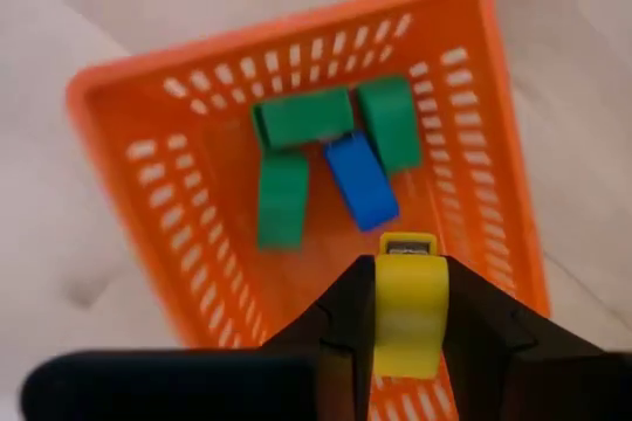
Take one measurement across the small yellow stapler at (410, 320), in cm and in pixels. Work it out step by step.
True span ~ 3.6 cm
Edge pixels: (410, 378), (412, 233)
Apparent span = sqrt((412 - 410)**2 + (378 - 233)**2) = 145 px
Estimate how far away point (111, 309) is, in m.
0.153
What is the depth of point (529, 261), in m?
0.115
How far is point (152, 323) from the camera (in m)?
0.158
